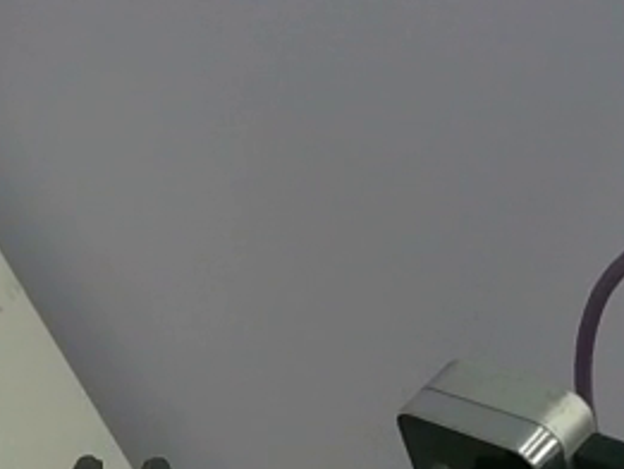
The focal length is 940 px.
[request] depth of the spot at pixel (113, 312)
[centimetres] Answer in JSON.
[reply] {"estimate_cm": 80.9}
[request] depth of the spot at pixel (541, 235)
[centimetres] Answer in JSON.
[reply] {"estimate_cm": 71.0}
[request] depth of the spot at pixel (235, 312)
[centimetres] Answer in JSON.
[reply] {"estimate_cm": 77.5}
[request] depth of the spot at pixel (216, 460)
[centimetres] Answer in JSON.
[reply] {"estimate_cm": 76.7}
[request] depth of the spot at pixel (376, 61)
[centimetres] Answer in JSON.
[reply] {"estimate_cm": 76.0}
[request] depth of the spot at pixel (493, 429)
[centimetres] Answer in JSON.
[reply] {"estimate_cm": 22.0}
